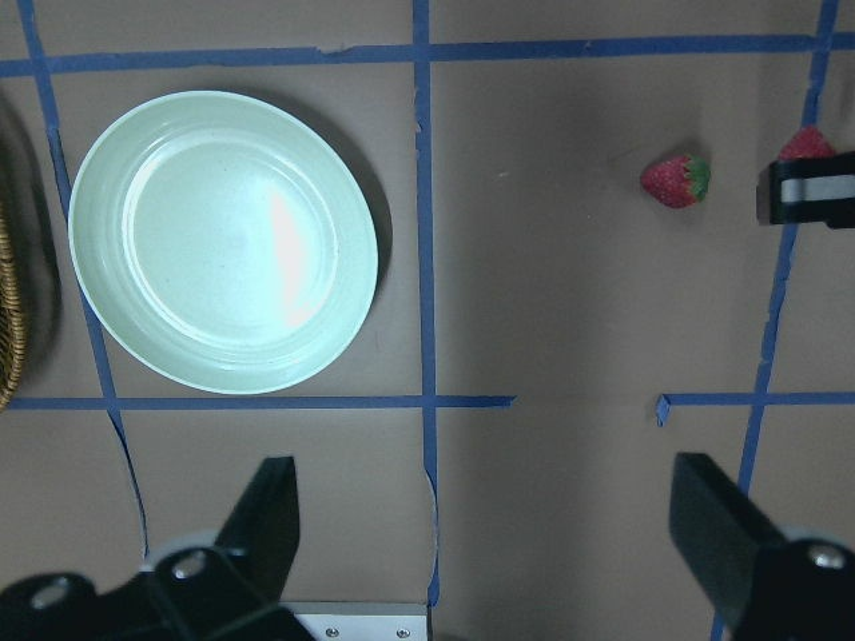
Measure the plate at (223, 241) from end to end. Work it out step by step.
Actual size ≈ 19.7 cm
Edge pixels: (70, 242), (376, 242)
Apparent size = 376 − 70 = 306 px
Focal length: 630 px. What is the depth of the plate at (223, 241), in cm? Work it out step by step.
Depth = focal length × actual size ÷ apparent size = 630 × 19.7 ÷ 306 = 40.6 cm
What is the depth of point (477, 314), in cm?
43.6
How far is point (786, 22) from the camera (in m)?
0.365
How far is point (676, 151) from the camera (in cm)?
39.3
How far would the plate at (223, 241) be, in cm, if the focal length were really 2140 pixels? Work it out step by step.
Depth = focal length × actual size ÷ apparent size = 2140 × 19.7 ÷ 306 = 137.8 cm
